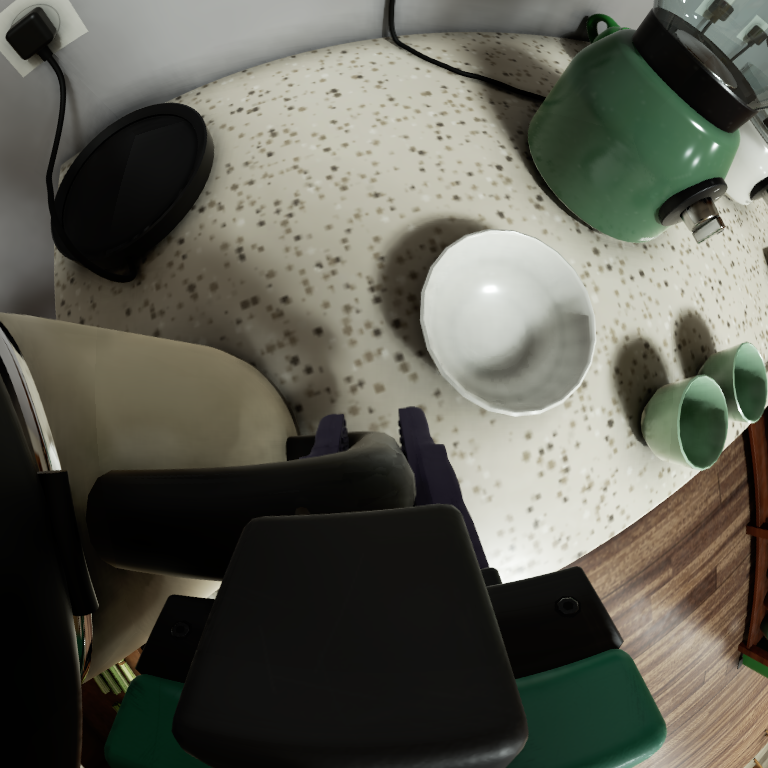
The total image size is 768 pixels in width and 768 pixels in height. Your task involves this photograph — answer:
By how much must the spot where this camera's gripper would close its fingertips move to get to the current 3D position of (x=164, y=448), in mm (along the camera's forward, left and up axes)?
(-74, 59, 1)

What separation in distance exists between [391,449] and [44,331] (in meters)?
0.10

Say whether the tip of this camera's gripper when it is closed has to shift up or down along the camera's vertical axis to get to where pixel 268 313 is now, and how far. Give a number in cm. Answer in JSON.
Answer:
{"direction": "up", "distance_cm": 7.0}

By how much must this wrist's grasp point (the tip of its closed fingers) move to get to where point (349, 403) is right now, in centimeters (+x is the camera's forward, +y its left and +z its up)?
(8.3, 1.9, 0.6)

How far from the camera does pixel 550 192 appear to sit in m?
0.28

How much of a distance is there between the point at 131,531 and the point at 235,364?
153mm

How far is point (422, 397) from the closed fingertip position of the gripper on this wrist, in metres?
0.09

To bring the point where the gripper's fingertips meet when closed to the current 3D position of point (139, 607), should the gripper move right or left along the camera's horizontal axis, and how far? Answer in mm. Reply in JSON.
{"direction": "left", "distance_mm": 60}

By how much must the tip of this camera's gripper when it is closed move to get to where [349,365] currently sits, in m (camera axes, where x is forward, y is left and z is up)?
(0.085, 0.019, 0.033)

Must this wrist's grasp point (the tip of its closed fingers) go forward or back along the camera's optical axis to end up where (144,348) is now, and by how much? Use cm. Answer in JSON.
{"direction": "back", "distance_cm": 5.0}

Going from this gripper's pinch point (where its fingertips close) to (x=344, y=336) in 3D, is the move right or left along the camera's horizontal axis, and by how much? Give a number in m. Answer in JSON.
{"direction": "left", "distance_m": 0.022}

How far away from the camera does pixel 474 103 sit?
0.28m

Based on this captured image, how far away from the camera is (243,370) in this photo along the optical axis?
0.659ft

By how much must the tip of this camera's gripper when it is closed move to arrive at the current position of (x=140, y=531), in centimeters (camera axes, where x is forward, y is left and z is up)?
(-11.2, 4.2, -0.8)

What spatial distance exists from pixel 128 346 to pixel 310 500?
0.312 feet

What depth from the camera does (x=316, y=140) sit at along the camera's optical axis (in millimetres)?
267

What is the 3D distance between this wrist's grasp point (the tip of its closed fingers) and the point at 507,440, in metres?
0.13

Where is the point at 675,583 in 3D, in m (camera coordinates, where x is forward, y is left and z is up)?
(1.110, -1.311, -0.897)

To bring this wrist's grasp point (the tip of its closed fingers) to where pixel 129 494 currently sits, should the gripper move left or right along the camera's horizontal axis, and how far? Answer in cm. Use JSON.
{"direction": "left", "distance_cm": 4.6}

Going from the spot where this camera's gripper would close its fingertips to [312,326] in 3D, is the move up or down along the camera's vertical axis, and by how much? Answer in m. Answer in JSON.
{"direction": "up", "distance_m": 0.060}
